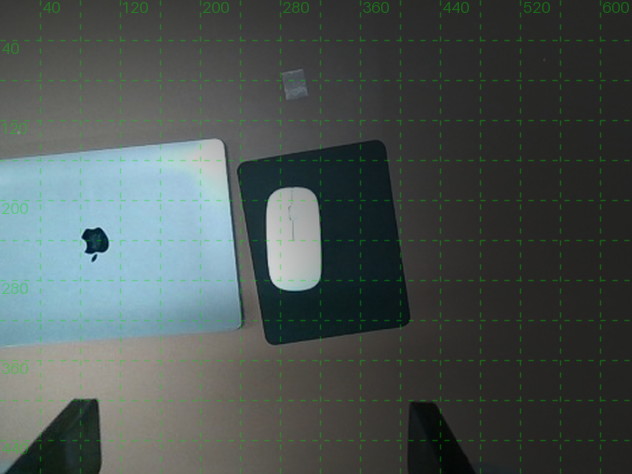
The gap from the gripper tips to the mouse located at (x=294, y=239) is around forty centimetres.
